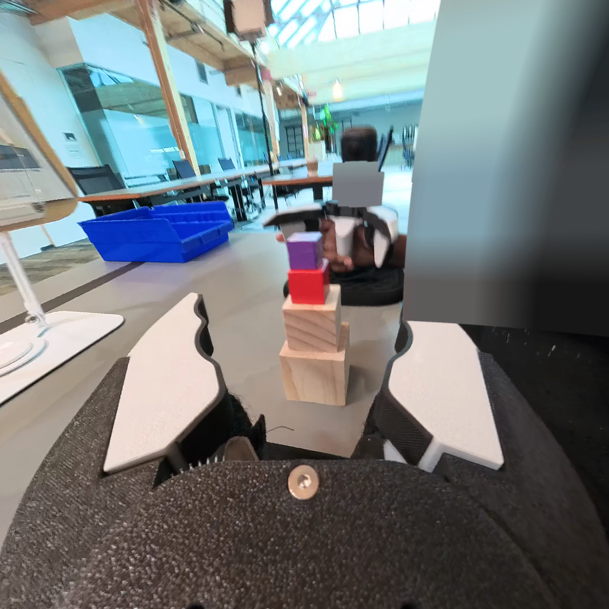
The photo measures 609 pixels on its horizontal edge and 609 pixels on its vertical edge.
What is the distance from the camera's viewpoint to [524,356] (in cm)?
22.2

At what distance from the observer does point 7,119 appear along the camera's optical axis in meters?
0.299

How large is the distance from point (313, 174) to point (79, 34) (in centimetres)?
495.8

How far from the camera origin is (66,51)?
3.808m

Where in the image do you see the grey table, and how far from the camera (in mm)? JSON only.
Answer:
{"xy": [230, 296], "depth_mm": 415}

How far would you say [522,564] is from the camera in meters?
0.040

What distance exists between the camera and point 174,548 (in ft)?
0.138

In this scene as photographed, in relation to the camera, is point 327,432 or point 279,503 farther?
point 327,432

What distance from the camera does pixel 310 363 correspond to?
19.6 cm

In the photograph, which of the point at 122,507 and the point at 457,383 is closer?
the point at 122,507

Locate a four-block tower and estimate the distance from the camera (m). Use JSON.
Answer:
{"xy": [313, 329], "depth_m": 0.188}

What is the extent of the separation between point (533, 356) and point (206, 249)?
64.8cm

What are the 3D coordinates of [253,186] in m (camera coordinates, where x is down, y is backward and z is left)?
(-2.208, -4.800, 0.951)

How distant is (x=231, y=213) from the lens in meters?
4.692

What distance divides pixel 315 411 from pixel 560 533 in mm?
175

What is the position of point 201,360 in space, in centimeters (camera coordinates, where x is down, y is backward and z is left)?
(1.8, -8.3, 3.4)

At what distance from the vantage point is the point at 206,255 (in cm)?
63.0

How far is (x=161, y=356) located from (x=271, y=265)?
0.453m

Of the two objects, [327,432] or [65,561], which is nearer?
[65,561]
